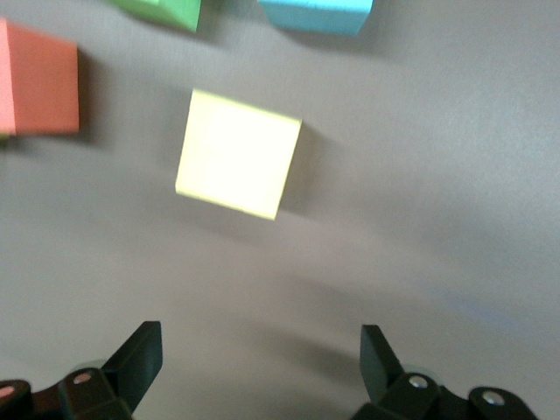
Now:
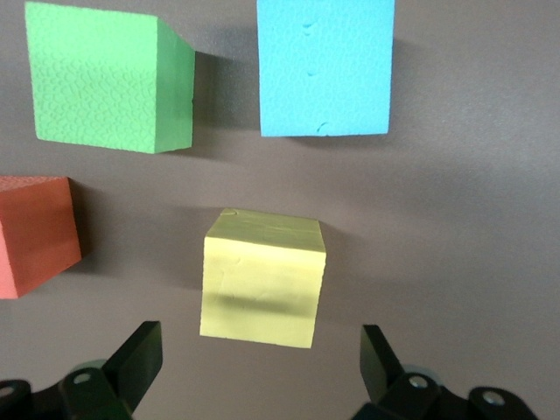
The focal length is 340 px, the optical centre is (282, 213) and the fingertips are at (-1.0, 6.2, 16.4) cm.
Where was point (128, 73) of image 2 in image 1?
out of view
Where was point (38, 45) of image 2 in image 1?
out of view
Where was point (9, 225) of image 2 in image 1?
[16, 55]
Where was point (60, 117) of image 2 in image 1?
out of view
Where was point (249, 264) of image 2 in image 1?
[227, 126]
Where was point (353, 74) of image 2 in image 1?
out of view
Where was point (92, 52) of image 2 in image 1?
out of view
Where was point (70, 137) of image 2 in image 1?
out of view
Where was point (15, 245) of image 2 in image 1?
[19, 78]
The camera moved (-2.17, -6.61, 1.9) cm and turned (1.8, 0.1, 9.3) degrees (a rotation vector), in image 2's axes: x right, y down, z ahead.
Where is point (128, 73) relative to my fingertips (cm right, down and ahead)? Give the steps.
Match in image 1: out of view, so can't triangulate
Depth by eye ~ 15.6 cm
Right of the camera ~ -7.2 cm
Down from the camera ~ -6.5 cm
Offset = (right, down, depth) - fingertips = (-7.2, -6.5, 15.6) - (-1.0, 6.2, 16.4) = (-6.2, -12.7, -0.8) cm
Would the fingertips close on that exact spot? no
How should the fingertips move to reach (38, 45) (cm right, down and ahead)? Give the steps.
Match in image 1: out of view, so can't triangulate
Depth by eye ~ 15.5 cm
Right of the camera ~ -11.3 cm
Down from the camera ~ -7.8 cm
Offset = (right, down, depth) - fingertips = (-11.3, -7.8, 15.5) - (-1.0, 6.2, 16.4) = (-10.3, -14.0, -0.9) cm
Would the fingertips close on that exact spot? no
